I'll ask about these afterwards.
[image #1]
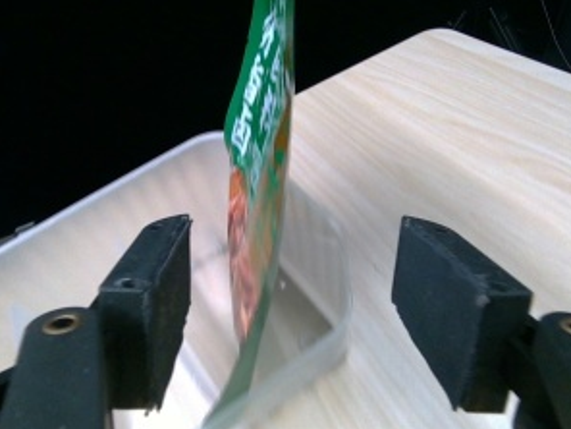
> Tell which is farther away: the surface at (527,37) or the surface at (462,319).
surface at (527,37)
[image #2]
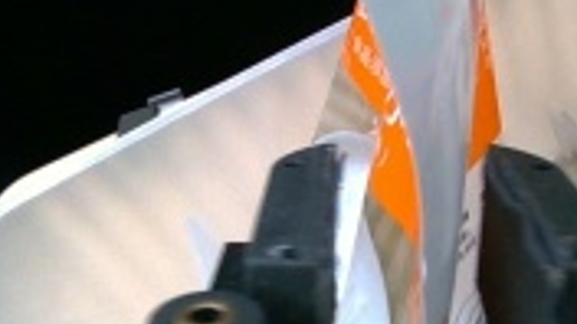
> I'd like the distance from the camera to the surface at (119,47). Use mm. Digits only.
930
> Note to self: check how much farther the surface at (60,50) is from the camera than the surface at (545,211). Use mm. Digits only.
831
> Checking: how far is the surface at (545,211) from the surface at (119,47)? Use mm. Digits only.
894
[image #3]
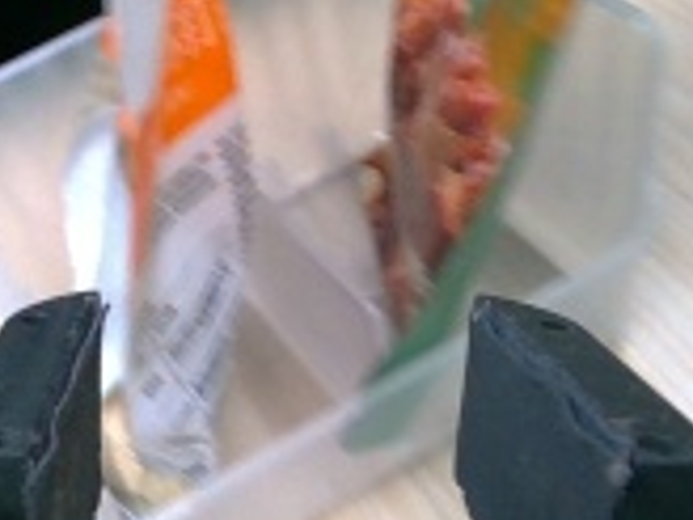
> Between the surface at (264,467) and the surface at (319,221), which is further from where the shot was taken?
surface at (319,221)
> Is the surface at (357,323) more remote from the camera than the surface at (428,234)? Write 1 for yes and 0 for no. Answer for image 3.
1
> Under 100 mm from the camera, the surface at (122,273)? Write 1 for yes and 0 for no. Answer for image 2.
0
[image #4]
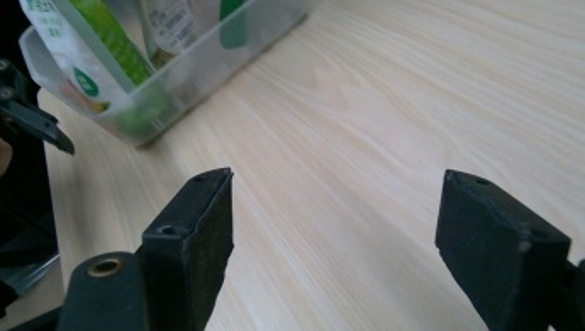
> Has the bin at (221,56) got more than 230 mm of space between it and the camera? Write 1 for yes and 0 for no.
1
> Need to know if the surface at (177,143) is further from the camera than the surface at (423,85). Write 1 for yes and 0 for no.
1
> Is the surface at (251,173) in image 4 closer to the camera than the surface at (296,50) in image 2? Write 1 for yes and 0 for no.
0
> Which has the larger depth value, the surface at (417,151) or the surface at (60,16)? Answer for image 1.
surface at (60,16)
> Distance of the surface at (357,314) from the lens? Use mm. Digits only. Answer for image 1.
271
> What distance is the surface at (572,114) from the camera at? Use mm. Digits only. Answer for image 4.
198
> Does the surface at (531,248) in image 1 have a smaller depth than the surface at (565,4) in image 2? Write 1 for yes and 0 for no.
0
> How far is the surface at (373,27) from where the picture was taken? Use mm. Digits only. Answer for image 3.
333
